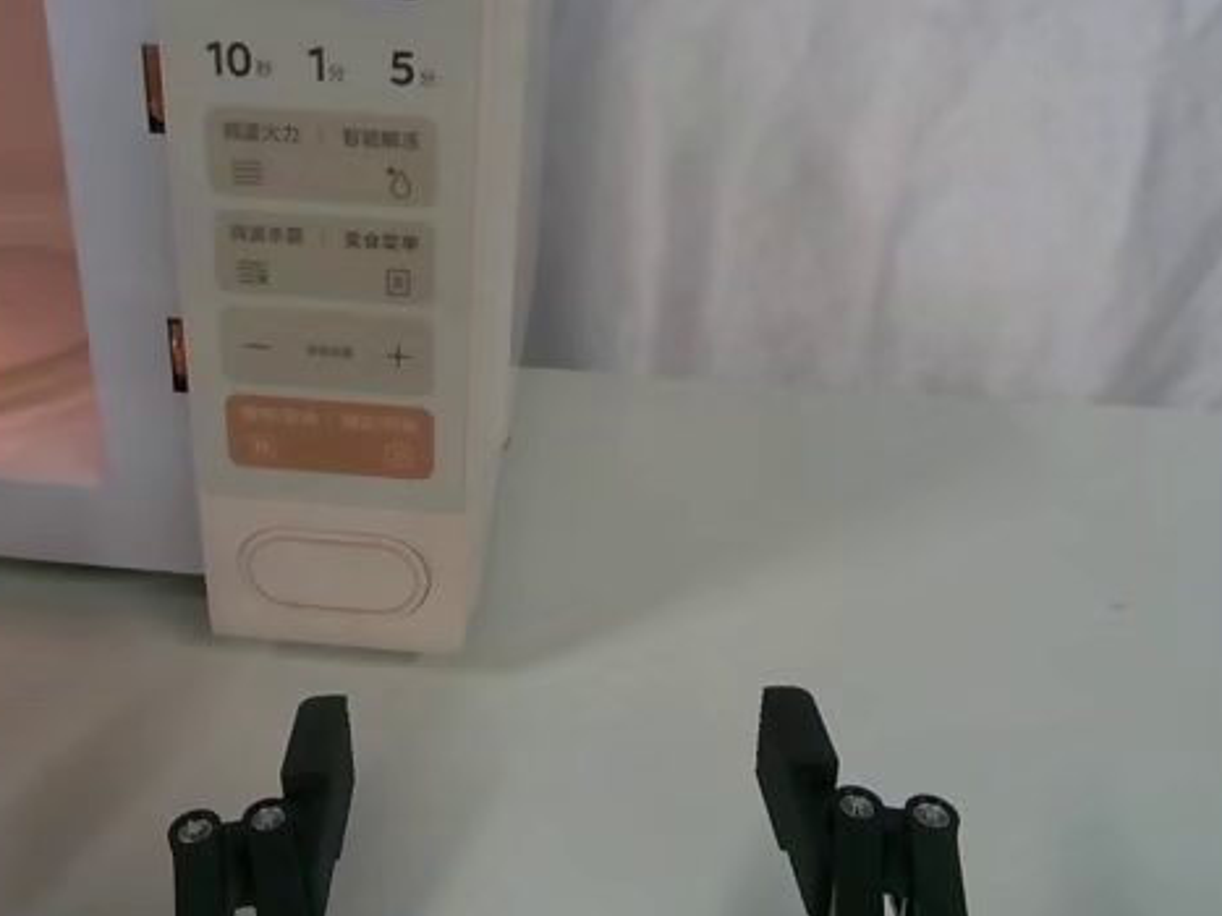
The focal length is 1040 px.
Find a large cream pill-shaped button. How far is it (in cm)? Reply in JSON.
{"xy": [341, 571], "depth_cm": 30.8}
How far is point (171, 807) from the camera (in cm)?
27.7
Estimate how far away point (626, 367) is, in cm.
64.1
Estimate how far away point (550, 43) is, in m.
0.566
